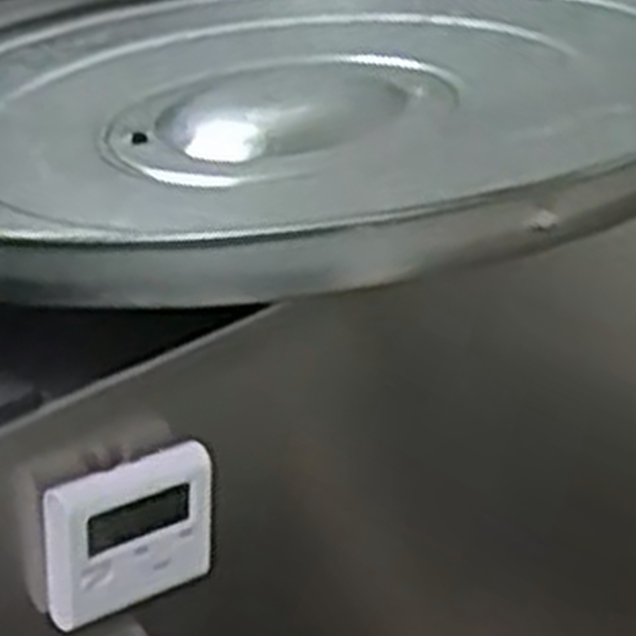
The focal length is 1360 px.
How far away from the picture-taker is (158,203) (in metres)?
0.61

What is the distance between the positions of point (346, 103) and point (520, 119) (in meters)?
0.08

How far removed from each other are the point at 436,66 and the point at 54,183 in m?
0.20

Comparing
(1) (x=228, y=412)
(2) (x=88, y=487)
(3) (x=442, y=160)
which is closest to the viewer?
(2) (x=88, y=487)

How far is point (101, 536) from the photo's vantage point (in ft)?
1.47

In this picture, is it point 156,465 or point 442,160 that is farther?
point 442,160

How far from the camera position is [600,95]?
2.027ft

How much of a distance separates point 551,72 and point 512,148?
0.08 meters

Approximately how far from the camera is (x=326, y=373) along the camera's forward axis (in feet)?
3.28

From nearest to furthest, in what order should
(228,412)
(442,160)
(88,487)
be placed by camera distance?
(88,487), (442,160), (228,412)

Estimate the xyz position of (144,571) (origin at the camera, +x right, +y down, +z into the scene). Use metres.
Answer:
(-0.060, 0.087, 0.467)

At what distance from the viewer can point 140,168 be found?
626mm

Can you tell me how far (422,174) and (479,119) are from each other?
0.05 m

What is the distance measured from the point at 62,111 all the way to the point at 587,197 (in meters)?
0.31

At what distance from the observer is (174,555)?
0.47 metres

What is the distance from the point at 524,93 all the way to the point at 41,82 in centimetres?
25.0

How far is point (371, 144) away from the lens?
63.2cm

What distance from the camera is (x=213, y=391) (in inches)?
38.14

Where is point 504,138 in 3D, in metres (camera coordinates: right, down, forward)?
(0.083, -0.080, 0.611)

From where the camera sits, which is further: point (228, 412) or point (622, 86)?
point (228, 412)

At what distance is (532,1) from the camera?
29.91 inches

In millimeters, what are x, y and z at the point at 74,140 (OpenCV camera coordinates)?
(-113, -82, 646)

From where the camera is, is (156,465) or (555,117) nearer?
(156,465)
